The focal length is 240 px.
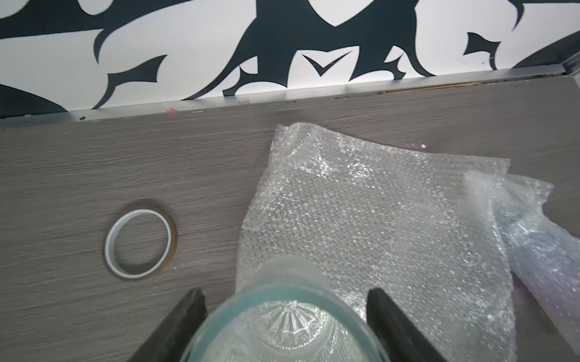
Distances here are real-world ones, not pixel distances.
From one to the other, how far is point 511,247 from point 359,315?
0.768 feet

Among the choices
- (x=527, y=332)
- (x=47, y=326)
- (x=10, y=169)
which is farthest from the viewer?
(x=527, y=332)

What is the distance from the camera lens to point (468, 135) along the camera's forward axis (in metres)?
0.46

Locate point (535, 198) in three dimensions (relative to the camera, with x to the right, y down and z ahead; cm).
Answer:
(34.9, 2.2, 35.4)

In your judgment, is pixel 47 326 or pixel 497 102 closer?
pixel 47 326

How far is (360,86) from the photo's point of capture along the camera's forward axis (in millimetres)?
468

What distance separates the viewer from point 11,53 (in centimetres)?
28.6

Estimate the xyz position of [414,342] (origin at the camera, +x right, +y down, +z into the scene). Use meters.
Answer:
(0.034, 0.042, 0.070)

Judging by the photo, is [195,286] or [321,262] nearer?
[195,286]

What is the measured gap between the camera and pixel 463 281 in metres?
0.38

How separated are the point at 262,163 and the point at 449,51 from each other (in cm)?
40.8

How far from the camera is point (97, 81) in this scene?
352 millimetres

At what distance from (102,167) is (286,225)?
0.29m

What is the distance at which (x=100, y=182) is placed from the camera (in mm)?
352

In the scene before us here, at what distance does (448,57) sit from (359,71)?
18.1 centimetres

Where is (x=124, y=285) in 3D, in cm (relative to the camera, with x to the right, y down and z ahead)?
(-22.2, 13.1, 31.9)

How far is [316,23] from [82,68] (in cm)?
34.5

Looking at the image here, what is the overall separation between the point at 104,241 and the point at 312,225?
29.2cm

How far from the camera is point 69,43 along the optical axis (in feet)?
0.95

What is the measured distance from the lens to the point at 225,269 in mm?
341

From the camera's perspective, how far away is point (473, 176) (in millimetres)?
386

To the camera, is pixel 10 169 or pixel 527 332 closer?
pixel 10 169

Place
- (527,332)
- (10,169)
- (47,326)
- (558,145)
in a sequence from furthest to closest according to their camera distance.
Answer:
(558,145)
(527,332)
(10,169)
(47,326)
